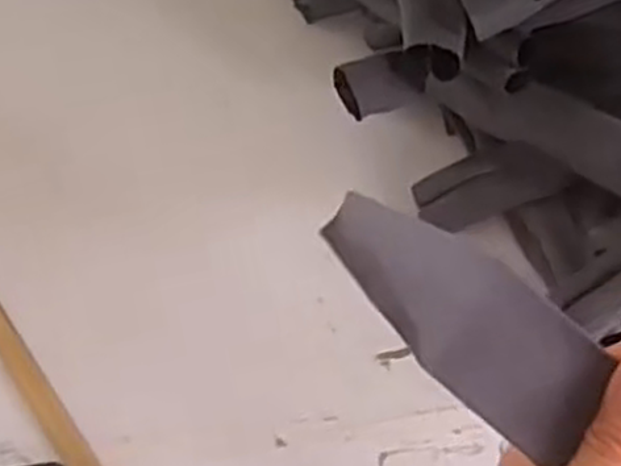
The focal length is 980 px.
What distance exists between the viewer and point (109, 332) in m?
0.58

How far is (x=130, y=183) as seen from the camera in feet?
2.06

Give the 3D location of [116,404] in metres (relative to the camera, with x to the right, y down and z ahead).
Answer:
(-0.105, 0.095, 0.561)

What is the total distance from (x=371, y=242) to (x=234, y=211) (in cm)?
30.8

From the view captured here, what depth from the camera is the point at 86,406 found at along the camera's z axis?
562 mm

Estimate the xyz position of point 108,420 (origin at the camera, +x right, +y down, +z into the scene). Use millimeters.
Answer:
(-108, 103, 557)

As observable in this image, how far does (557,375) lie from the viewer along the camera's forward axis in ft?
1.00

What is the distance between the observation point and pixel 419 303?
1.008ft

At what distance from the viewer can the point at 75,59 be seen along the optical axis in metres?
0.67

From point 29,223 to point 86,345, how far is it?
0.297 feet

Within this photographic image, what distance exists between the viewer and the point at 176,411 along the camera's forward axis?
21.88 inches

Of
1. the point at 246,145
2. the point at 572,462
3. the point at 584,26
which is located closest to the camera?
the point at 572,462

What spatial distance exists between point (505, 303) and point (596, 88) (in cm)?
23.7

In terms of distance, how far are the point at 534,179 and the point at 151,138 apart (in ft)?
0.81

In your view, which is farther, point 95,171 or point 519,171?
point 95,171

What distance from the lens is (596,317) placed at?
0.48 meters

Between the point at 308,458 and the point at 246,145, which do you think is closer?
the point at 308,458

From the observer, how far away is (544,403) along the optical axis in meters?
0.30

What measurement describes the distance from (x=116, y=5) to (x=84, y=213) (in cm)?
15.4

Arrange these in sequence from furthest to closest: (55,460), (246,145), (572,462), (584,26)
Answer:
(246,145) > (55,460) > (584,26) > (572,462)

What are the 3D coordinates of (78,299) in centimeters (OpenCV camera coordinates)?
(-13.2, 3.8, 59.3)

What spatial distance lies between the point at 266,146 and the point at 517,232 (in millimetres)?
169
